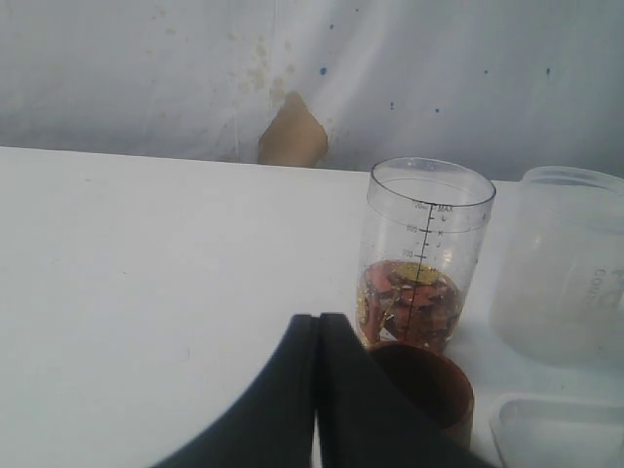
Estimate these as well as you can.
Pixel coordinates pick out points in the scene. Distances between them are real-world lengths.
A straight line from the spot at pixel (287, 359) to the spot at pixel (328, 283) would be 38.0 cm long.
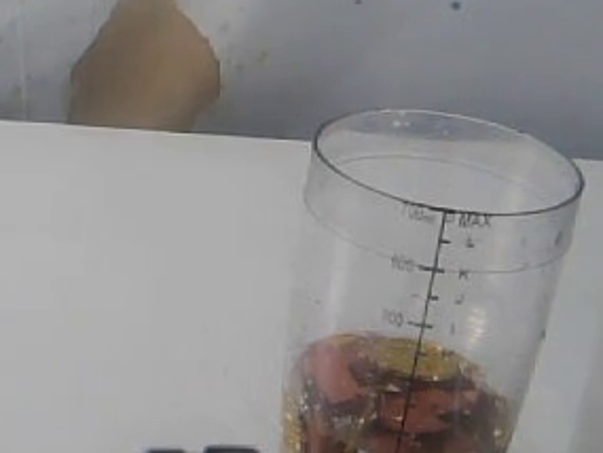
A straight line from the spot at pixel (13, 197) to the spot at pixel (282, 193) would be 17.1 cm long.
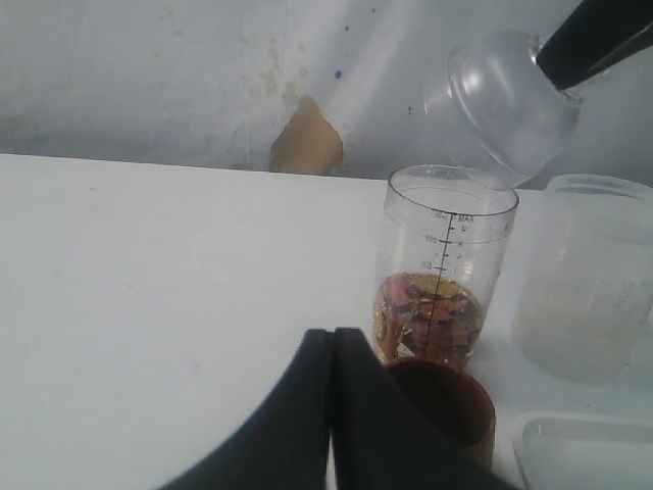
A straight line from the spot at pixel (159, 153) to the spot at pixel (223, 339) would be 45.1 cm long.
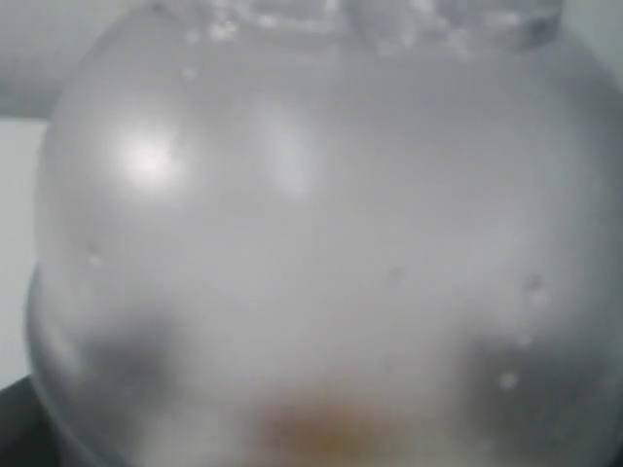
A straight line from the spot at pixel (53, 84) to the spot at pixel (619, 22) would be 63.9 cm long.
